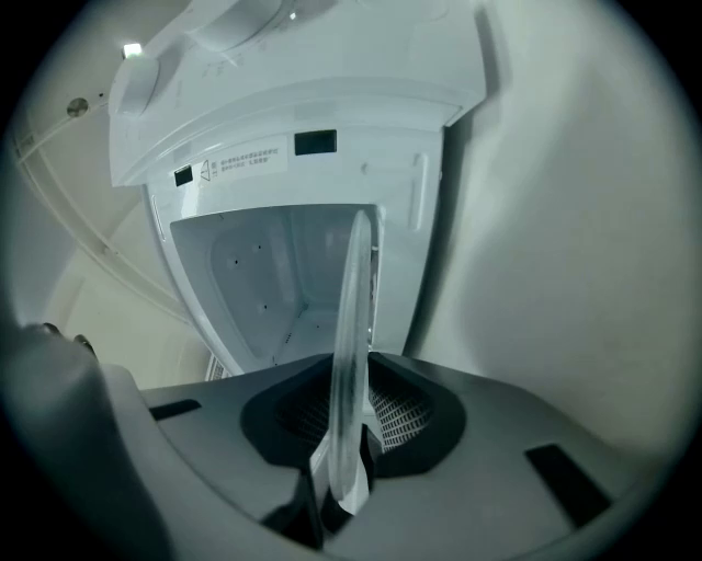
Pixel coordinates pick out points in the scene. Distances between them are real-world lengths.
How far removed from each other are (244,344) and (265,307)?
101mm

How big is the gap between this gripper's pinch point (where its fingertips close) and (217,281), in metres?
0.168

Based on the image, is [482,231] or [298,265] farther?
[298,265]

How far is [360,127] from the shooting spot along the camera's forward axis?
6.5 centimetres

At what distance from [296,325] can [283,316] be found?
0.046 meters

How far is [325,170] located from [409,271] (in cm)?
7.7

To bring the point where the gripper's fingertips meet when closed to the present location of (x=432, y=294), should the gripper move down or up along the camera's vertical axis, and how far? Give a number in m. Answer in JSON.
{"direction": "up", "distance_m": 0.037}

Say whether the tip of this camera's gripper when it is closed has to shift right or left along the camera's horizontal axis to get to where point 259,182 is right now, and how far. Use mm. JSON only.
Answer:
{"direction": "left", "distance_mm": 47}

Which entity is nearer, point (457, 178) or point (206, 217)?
point (457, 178)

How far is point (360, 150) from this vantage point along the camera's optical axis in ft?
0.234

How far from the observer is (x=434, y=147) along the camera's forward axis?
67mm

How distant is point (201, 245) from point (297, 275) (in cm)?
27.8

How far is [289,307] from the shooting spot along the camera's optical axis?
14.89 inches

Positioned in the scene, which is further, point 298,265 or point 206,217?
point 298,265

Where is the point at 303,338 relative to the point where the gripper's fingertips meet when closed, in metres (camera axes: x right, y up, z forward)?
(-0.107, -0.089, 0.248)

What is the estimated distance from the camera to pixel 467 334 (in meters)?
0.084

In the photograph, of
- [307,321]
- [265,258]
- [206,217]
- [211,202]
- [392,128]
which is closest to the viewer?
[392,128]

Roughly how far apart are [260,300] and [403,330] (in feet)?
0.855

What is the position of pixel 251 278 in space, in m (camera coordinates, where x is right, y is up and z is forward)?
(-0.172, -0.005, 0.255)

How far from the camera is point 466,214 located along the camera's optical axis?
85 millimetres

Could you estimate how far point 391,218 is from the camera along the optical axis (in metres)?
0.088

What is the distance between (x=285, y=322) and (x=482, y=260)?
1.224ft

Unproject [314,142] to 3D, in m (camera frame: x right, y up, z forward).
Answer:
(-0.020, 0.068, 0.070)

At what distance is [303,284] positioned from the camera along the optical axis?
42.5 centimetres

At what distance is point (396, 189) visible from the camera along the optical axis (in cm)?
8.0

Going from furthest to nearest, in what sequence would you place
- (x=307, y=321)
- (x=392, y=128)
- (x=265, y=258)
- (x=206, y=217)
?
(x=307, y=321) > (x=265, y=258) > (x=206, y=217) > (x=392, y=128)

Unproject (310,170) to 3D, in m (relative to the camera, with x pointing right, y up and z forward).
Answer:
(-0.022, 0.055, 0.077)
